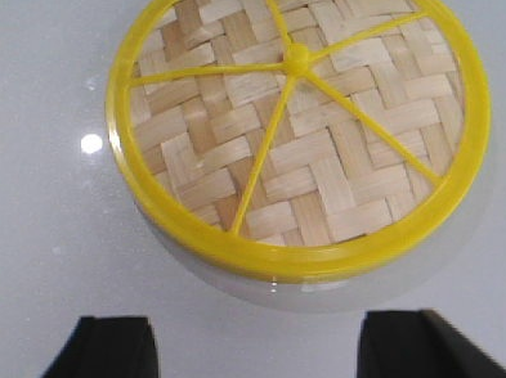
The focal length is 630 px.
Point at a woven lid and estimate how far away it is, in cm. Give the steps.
Position in the image: (299, 104)
Endpoints: (134, 193), (462, 29)
Apparent span = √((462 - 134)² + (193 - 29)²) = 367 px
Real span ≈ 21.7 cm
Depth = focal length × real span / apparent span = 630 × 21.7 / 367 = 37.3 cm
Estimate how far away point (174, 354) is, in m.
0.323
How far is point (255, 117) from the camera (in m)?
0.342
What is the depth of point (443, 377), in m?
0.092
